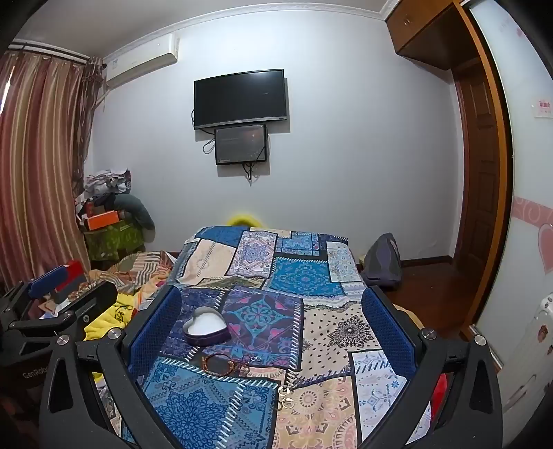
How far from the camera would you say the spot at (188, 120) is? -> 1542 millimetres.
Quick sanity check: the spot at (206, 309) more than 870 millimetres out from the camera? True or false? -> False.
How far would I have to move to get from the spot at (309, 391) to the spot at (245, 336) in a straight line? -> 199 millimetres.
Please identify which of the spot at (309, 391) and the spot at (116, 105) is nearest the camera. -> The spot at (309, 391).
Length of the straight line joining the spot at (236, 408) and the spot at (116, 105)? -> 2519 millimetres.
